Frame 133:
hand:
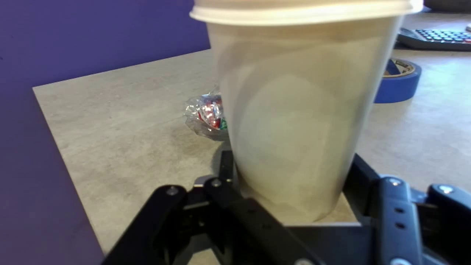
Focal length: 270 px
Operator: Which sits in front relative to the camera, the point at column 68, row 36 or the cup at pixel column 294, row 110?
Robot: cup at pixel column 294, row 110
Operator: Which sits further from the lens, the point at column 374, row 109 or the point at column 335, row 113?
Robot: point at column 374, row 109
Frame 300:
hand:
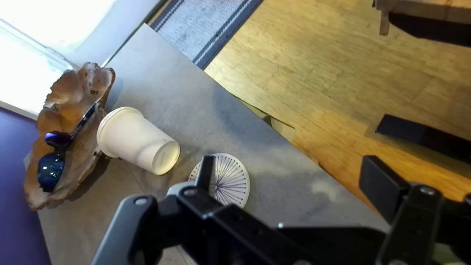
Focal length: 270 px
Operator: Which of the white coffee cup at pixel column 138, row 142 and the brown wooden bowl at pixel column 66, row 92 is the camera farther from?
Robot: brown wooden bowl
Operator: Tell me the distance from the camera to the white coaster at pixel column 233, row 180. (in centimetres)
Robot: 37.9
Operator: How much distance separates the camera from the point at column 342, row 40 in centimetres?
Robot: 127.3
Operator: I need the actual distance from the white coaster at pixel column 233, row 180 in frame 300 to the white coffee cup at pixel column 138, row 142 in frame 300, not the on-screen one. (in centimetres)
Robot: 15.5
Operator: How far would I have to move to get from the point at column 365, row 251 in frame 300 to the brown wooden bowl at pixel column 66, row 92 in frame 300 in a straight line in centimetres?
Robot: 68.9
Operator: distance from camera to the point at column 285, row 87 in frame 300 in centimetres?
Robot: 133.0
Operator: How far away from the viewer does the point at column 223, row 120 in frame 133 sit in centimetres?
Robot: 21.0
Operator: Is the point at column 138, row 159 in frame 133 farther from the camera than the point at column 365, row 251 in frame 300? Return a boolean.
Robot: True
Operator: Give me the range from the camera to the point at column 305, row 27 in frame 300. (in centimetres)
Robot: 140.3
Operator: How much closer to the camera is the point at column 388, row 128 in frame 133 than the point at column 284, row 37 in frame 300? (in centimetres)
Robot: 122.6
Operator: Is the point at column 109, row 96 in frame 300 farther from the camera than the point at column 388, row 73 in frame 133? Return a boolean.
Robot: True
